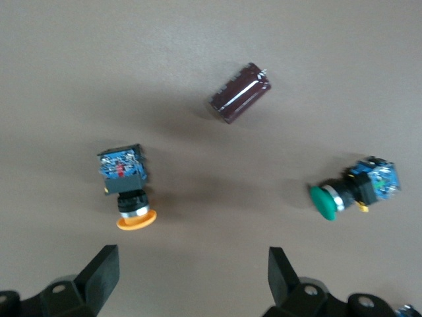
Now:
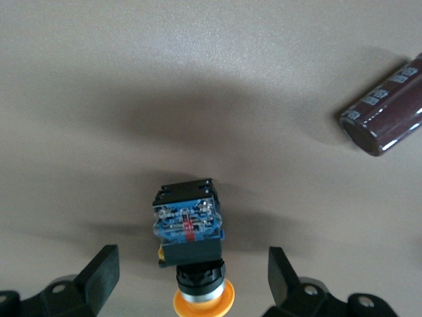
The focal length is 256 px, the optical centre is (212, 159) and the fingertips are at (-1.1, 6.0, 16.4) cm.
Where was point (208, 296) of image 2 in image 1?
[136, 213]
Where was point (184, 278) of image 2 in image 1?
[120, 202]
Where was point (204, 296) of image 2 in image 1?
[133, 212]
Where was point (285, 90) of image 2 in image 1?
[176, 88]
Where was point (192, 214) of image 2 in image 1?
[120, 160]
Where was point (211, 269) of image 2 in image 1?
[136, 196]
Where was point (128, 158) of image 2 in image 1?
[85, 131]
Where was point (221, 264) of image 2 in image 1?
[142, 194]
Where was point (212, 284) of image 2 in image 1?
[137, 205]
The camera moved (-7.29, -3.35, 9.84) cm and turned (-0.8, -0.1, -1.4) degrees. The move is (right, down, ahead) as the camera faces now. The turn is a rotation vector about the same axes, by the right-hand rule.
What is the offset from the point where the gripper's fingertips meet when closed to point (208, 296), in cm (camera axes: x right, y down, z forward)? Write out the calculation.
Same point in image 1: (136, 213)
Lens distortion: small
Without the rotation = (136, 213) rotated by (0.8, 0.1, 1.4) degrees = (135, 207)
Shift in y = 207 − 296 = -89 px
Pixels from centre = 207 − 159 = 48 px
Depth = (focal length × move down − pixels from centre × move ahead) ÷ shift = (256 × (-3.35) − 48 × 9.84) ÷ (-89) = (-857.6 − 472.32) ÷ (-89) = -1329.92 ÷ (-89) = 14.9 cm
Right of the camera = (x − centre x) × depth ÷ focal length = (208 − 212) × 14.9 ÷ 256 = -0.2 cm
Down from the camera = (y − centre y) × depth ÷ focal length = (296 − 159) × 14.9 ÷ 256 = 8.0 cm
From the fingertips = (right, down, depth) − fingertips = (-0.2, 8.0, 14.9) − (-1.1, 6.0, 16.4) = (0.9, 2.0, -1.5) cm
Between the fingers? no
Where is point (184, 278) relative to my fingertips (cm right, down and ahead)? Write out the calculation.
Same point in image 1: (120, 202)
Lens distortion: small
Without the rotation = (120, 202) rotated by (0.8, 0.1, 1.4) degrees = (120, 196)
Shift in y = 196 − 278 = -82 px
Pixels from centre = 196 − 159 = 37 px
Depth = (focal length × move down − pixels from centre × move ahead) ÷ shift = (256 × (-3.35) − 37 × 9.84) ÷ (-82) = (-857.6 − 364.08) ÷ (-82) = -1221.68 ÷ (-82) = 14.9 cm
Right of the camera = (x − centre x) × depth ÷ focal length = (184 − 212) × 14.9 ÷ 256 = -1.6 cm
Down from the camera = (y − centre y) × depth ÷ focal length = (278 − 159) × 14.9 ÷ 256 = 6.9 cm
From the fingertips = (right, down, depth) − fingertips = (-1.6, 6.9, 14.9) − (-1.1, 6.0, 16.4) = (-0.5, 0.9, -1.5) cm
Between the fingers? yes
